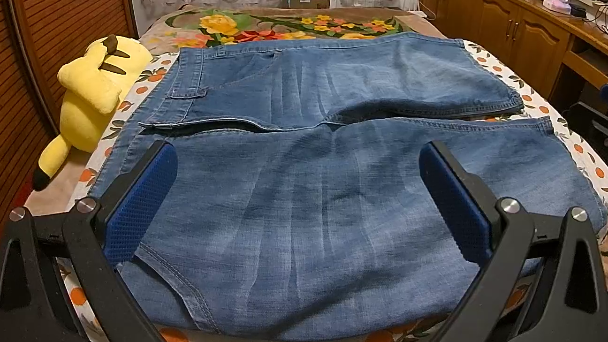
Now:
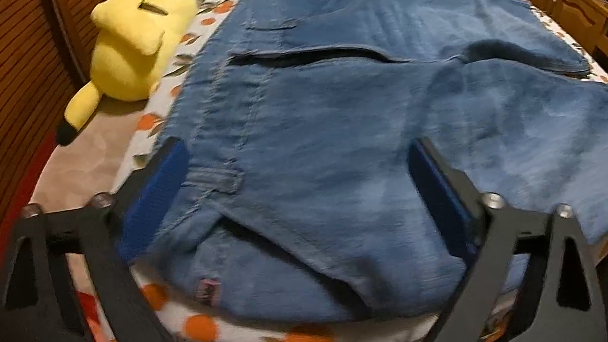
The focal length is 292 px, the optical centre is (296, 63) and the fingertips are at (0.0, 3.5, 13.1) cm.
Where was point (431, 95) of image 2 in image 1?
[290, 160]
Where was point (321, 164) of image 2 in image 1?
[185, 214]
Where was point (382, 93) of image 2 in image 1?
[245, 159]
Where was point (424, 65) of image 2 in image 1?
[287, 134]
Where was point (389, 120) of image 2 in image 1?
[245, 183]
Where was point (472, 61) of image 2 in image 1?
[347, 123]
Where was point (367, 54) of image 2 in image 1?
[241, 124]
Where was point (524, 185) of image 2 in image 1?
[368, 245]
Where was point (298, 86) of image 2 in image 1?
[181, 153]
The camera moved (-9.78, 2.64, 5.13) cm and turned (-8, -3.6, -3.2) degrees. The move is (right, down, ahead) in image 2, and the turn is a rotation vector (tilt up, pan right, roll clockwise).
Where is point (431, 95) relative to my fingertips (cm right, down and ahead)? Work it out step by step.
In image 1: (290, 160)
Lens distortion: too large to triangulate
Depth ≈ 21.0 cm
Right of the camera ≈ 10.6 cm
Down from the camera ≈ 2.4 cm
Offset = (right, down, depth) - fingertips = (10.6, 2.4, 21.0) - (0.0, 3.5, 13.1) = (10.6, -1.1, 7.9) cm
Between the fingers? no
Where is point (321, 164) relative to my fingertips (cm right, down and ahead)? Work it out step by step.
In image 1: (185, 214)
Lens distortion: too large to triangulate
Depth ≈ 17.4 cm
Right of the camera ≈ 1.6 cm
Down from the camera ≈ 6.3 cm
Offset = (right, down, depth) - fingertips = (1.6, 6.3, 17.4) - (0.0, 3.5, 13.1) = (1.6, 2.8, 4.3) cm
Between the fingers? no
